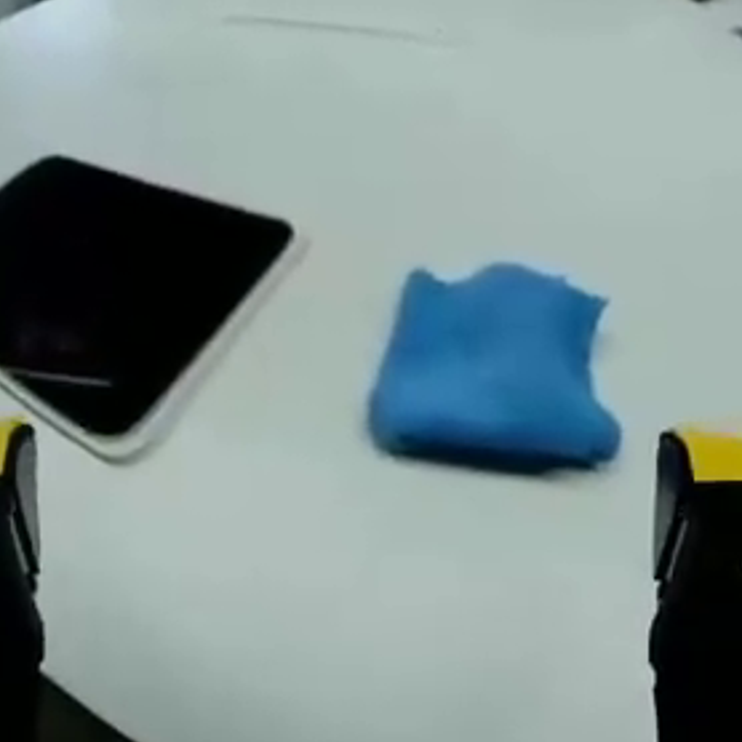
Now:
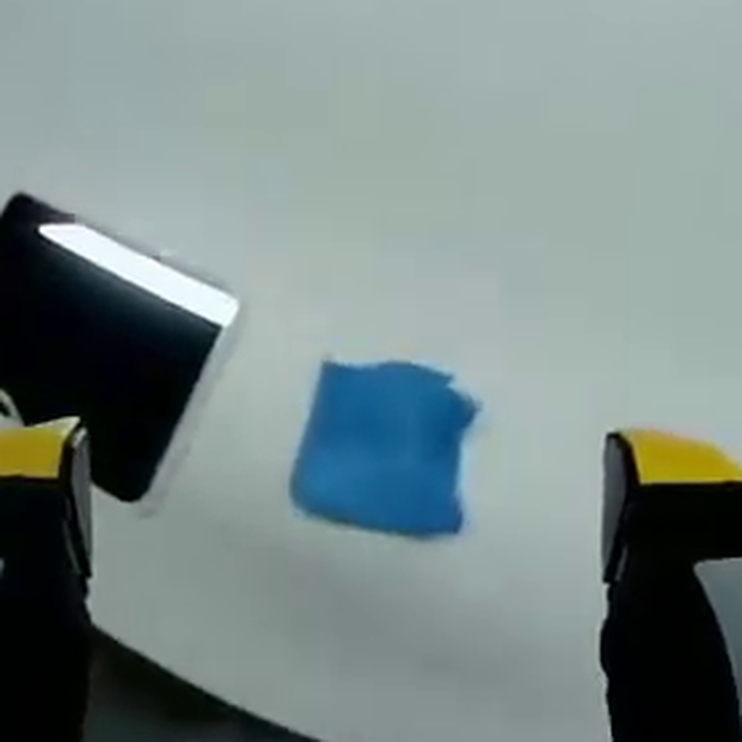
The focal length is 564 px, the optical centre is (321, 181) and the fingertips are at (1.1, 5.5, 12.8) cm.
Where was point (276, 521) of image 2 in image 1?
[338, 462]
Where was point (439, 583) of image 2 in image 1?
[566, 533]
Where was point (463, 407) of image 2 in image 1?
[588, 304]
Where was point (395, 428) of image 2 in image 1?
[510, 331]
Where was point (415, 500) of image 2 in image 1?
[546, 412]
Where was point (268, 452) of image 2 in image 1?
[327, 387]
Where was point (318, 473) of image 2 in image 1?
[406, 394]
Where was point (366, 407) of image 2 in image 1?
[469, 312]
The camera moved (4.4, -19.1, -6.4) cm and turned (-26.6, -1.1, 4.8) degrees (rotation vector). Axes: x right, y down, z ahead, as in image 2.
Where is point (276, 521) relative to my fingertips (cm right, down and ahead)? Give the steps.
In image 1: (338, 462)
Lens distortion: too large to triangulate
Depth ≈ 28.8 cm
Right of the camera ≈ -2.7 cm
Down from the camera ≈ 20.1 cm
Offset = (right, down, depth) - fingertips = (-2.7, 20.1, 28.8) - (1.1, 5.5, 12.8) = (-3.8, 14.6, 16.0) cm
Between the fingers? no
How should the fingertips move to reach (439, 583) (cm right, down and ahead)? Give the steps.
In image 1: (566, 533)
Lens distortion: too large to triangulate
Depth ≈ 25.8 cm
Right of the camera ≈ 6.8 cm
Down from the camera ≈ 23.1 cm
Offset = (right, down, depth) - fingertips = (6.8, 23.1, 25.8) - (1.1, 5.5, 12.8) = (5.7, 17.6, 13.0) cm
Between the fingers? no
